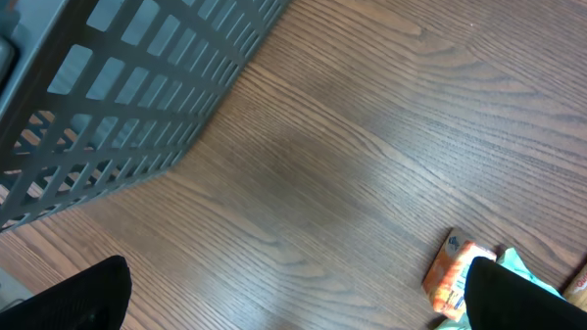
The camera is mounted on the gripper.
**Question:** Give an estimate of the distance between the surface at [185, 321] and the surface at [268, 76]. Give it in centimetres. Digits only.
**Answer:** 32.1

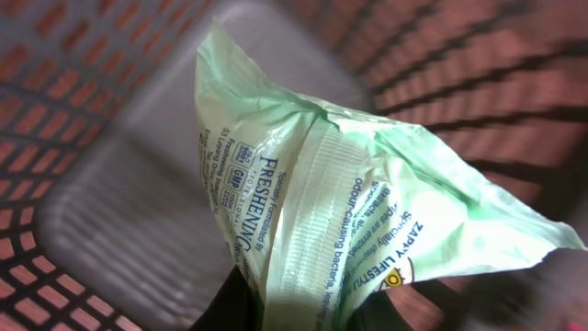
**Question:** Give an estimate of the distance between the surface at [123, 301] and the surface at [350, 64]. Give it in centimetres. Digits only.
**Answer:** 35.3

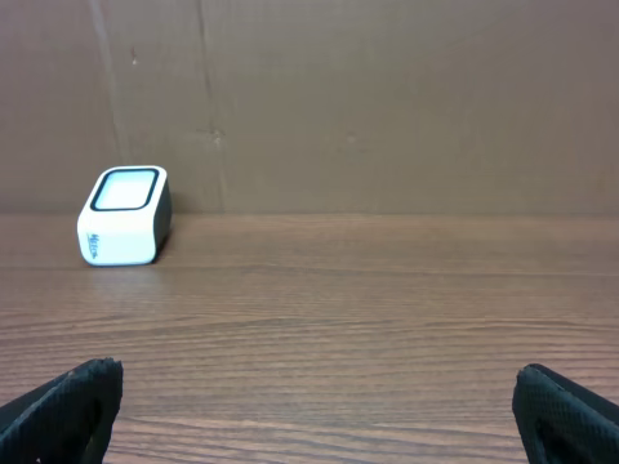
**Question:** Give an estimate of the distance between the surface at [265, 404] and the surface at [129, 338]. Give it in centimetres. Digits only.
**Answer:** 15.5

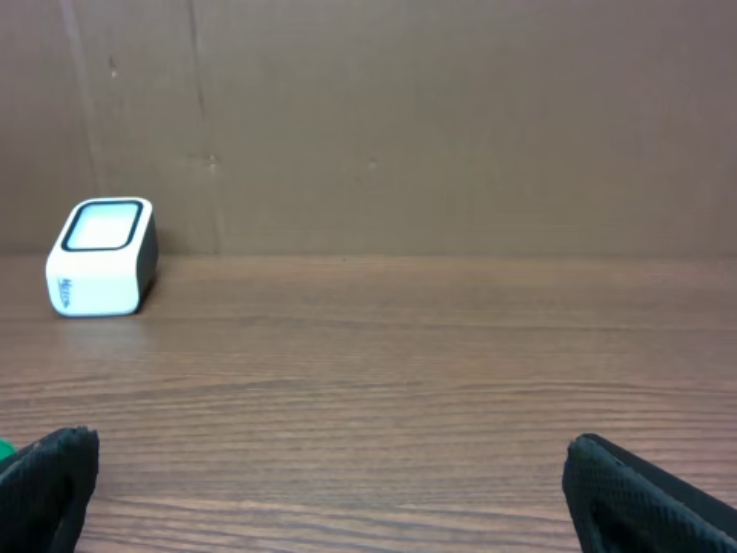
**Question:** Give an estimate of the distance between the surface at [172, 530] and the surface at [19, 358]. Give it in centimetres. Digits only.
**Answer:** 25.5

